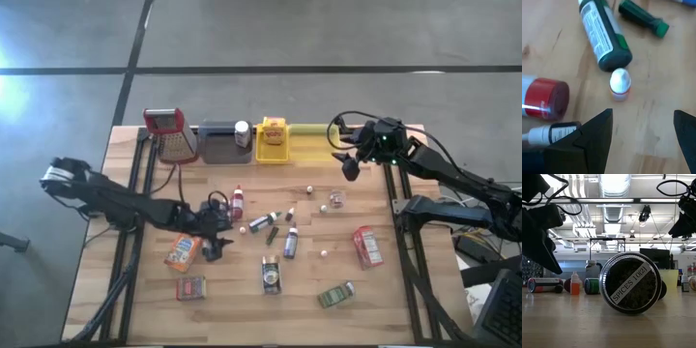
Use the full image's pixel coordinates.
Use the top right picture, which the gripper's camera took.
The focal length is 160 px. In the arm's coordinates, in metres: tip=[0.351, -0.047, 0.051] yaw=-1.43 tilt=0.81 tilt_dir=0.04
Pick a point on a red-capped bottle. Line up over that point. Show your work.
Red-capped bottle: pixel (522, 94)
Going straight down, the gripper lands at: (635, 128)
Error right in the image ≈ -0.092 m
Error up in the image ≈ 0.017 m
Image right, in the arm's axes = (cos(yaw), sin(yaw)) = (cos(-1.43), sin(-1.43)) = (0.140, -0.990)
Image up, in the arm's axes = (-sin(yaw), cos(yaw)) = (0.990, 0.140)
Move = error right * image right + error up * image up = -0.092 * (0.140, -0.990) + 0.017 * (0.990, 0.140) = (0.004, 0.093) m
Goal = tip + move = (0.351, -0.047) + (0.004, 0.093) = (0.355, 0.046) m
Distance to move = sqrt(0.004^2 + 0.093^2) = 0.093 m
Lined up already (within 0.02 m)? 0.093 >= 0.02, so no
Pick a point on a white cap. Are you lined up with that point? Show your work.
White cap: pixel (619, 84)
Going straight down, the gripper lands at: (635, 128)
Error right in the image ≈ -0.018 m
Error up in the image ≈ 0.026 m
Image right, in the arm's axes = (cos(yaw), sin(yaw)) = (cos(-1.43), sin(-1.43)) = (0.140, -0.990)
Image up, in the arm's axes = (-sin(yaw), cos(yaw)) = (0.990, 0.140)
Move = error right * image right + error up * image up = -0.018 * (0.140, -0.990) + 0.026 * (0.990, 0.140) = (0.023, 0.021) m
Goal = tip + move = (0.351, -0.047) + (0.023, 0.021) = (0.374, -0.026) m
Distance to move = sqrt(0.023^2 + 0.021^2) = 0.031 m
Lined up (within 0.02 m)? 0.031 >= 0.02, so no
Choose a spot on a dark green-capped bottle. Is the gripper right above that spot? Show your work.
Dark green-capped bottle: pixel (604, 35)
Going straight down, the gripper lands at: (635, 128)
Error right in the image ≈ -0.033 m
Error up in the image ≈ 0.075 m
Image right, in the arm's axes = (cos(yaw), sin(yaw)) = (cos(-1.43), sin(-1.43)) = (0.140, -0.990)
Image up, in the arm's axes = (-sin(yaw), cos(yaw)) = (0.990, 0.140)
Move = error right * image right + error up * image up = -0.033 * (0.140, -0.990) + 0.075 * (0.990, 0.140) = (0.070, 0.043) m
Goal = tip + move = (0.351, -0.047) + (0.070, 0.043) = (0.421, -0.004) m
Distance to move = sqrt(0.070^2 + 0.043^2) = 0.082 m
Lined up (within 0.02 m)? 0.082 >= 0.02, so no
